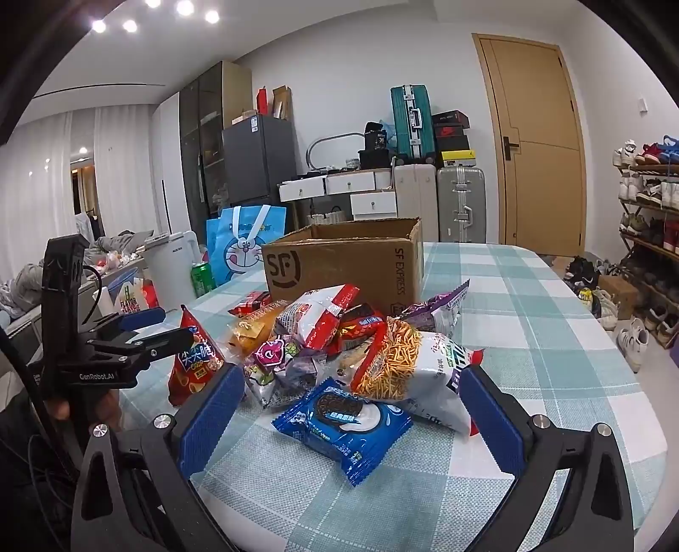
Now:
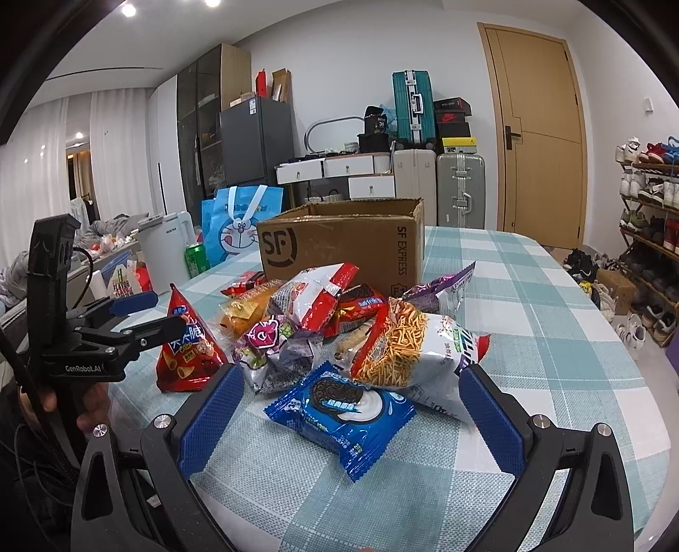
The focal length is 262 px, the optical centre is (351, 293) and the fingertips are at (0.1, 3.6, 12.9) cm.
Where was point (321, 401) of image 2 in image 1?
[324, 413]
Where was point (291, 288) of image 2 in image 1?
[296, 309]
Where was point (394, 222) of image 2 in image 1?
[392, 244]
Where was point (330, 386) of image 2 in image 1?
[333, 400]
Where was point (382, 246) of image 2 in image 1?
[381, 267]
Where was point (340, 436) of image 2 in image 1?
[341, 445]
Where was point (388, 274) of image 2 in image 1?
[387, 294]
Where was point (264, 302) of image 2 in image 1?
[270, 323]
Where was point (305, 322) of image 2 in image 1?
[309, 341]
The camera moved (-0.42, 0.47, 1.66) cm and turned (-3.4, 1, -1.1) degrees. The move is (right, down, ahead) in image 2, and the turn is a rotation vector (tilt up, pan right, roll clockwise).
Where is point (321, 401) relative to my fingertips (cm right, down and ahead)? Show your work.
Match in image 1: (324, 413)
Lens distortion: small
With the camera's turn undone = (324, 413) rotated by (3.4, -1, 1.1) degrees = (318, 394)
Disparity in y = 394 - 401 = -7 px, too small to triangulate
Depth by eye: about 16.1 cm
Right of the camera: about -2.0 cm
Down from the camera: about 7.1 cm
Offset = (right, down, depth) - fingertips = (-2.0, 7.1, 16.1) - (0.1, 3.6, 12.9) = (-2.1, 3.5, 3.2) cm
Between the fingers? no
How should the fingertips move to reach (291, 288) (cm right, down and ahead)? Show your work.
Match in image 1: (296, 309)
Lens distortion: small
With the camera's turn undone = (296, 309) rotated by (3.4, -1, 1.1) degrees = (291, 292)
Disparity in y = 292 - 288 = 4 px, too small to triangulate
Depth by eye: about 24.1 cm
Right of the camera = (x - centre x) * depth / focal length = (291 - 351) * 24.1 / 262 = -5.5 cm
Down from the camera = (y - centre y) * depth / focal length = (288 - 293) * 24.1 / 262 = -0.5 cm
Offset = (right, down, depth) - fingertips = (-5.5, -0.5, 24.1) - (0.1, 3.6, 12.9) = (-5.6, -4.1, 11.2) cm
Between the fingers? no
